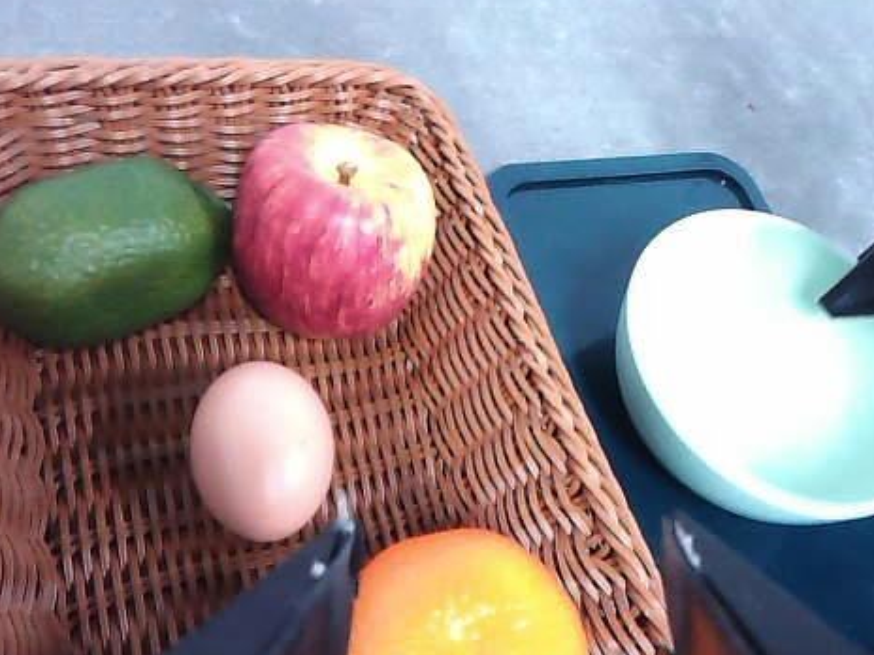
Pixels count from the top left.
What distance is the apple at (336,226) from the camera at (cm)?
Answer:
27.9 cm or so.
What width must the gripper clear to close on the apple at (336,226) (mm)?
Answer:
Looks like 69 mm.
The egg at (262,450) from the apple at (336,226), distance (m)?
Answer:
Best guess: 0.075 m.
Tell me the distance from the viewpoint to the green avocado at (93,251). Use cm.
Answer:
It's roughly 26.6 cm from the lens.
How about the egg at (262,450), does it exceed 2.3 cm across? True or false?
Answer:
true
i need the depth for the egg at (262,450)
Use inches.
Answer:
It's roughly 10.3 in from the lens.
